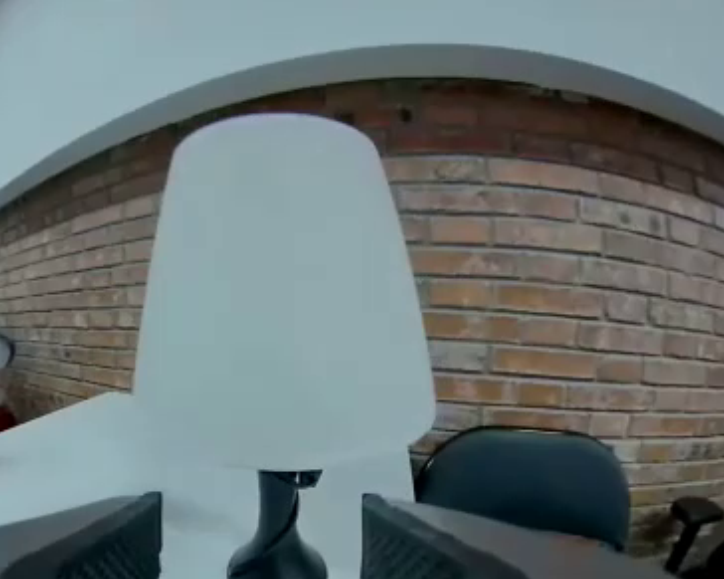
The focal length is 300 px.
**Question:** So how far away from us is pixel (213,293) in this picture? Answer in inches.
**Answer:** 5.1

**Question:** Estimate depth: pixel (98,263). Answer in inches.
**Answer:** 24.9

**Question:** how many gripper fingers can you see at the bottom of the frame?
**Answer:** Two gripper fingers are visible.

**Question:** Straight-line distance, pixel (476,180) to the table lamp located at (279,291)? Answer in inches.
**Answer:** 22.3

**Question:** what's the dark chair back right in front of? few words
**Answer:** a brick wall

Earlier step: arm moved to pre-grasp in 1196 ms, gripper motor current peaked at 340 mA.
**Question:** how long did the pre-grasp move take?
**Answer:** The pre-grasp move took 1196 ms.

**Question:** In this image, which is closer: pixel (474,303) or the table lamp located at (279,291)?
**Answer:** table lamp located at (279,291)

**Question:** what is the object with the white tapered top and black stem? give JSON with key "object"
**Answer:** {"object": "table lamp"}

